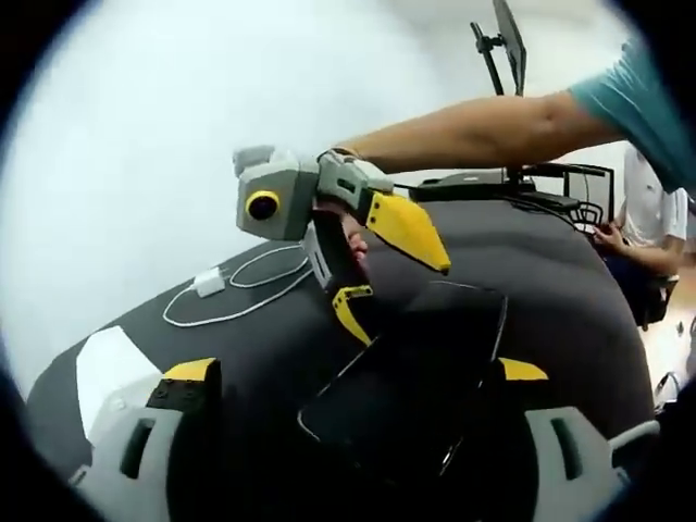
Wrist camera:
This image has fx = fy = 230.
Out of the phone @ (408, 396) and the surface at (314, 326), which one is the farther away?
The surface at (314, 326).
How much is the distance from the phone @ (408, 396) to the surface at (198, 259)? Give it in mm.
522 millimeters.
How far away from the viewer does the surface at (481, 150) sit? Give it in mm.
183 millimeters.
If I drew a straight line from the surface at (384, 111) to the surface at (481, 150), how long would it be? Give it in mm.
989 millimeters.
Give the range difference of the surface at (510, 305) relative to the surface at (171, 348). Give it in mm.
-29 millimeters.
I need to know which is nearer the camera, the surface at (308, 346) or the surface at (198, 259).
The surface at (308, 346).
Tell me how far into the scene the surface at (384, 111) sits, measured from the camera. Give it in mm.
948 millimeters.
